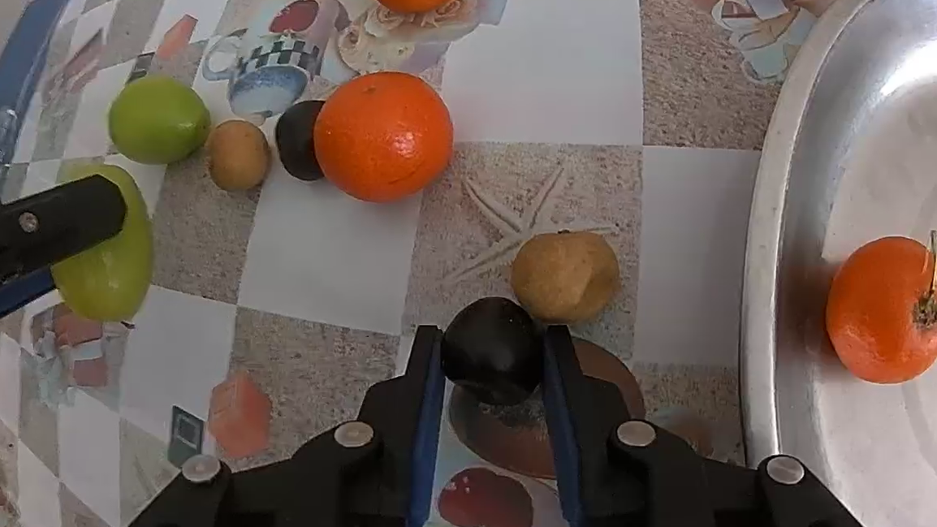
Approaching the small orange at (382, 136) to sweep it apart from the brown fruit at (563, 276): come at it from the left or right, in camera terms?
right

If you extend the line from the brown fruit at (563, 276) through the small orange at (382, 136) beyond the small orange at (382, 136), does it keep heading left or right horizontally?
left

